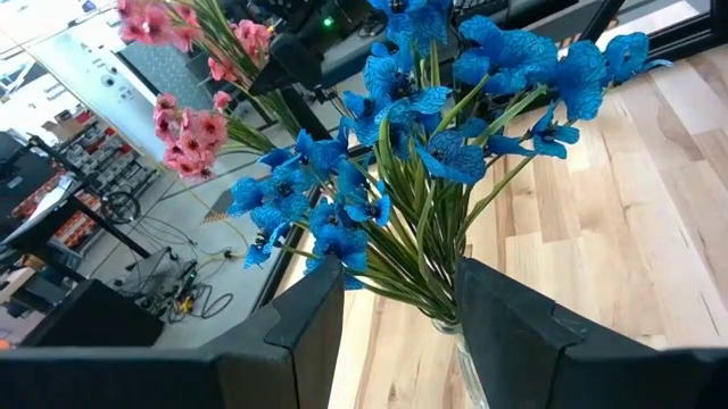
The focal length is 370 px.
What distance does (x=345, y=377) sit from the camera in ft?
1.500

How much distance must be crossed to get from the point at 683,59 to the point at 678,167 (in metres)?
0.232

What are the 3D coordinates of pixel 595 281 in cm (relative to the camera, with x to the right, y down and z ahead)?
(23.5, 7.5, 37.7)

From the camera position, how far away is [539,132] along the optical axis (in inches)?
6.05

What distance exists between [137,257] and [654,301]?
4.094 meters

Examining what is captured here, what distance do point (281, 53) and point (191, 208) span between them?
4.128 meters

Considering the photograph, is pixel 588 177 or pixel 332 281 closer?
pixel 332 281

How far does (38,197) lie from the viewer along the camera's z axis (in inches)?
105.64

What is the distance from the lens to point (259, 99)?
500 millimetres

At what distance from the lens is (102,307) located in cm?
228.0

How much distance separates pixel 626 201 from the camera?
0.420 m

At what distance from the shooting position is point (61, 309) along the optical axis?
86.25 inches

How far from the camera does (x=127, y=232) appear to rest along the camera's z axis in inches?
149.07

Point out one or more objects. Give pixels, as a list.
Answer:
- blue flowers [432,126]

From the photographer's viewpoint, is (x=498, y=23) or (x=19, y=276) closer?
(x=498, y=23)

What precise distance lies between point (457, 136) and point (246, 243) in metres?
2.887

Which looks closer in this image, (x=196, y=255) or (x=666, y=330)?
(x=666, y=330)

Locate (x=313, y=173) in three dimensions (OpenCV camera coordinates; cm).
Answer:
(-3.2, -2.1, 22.0)
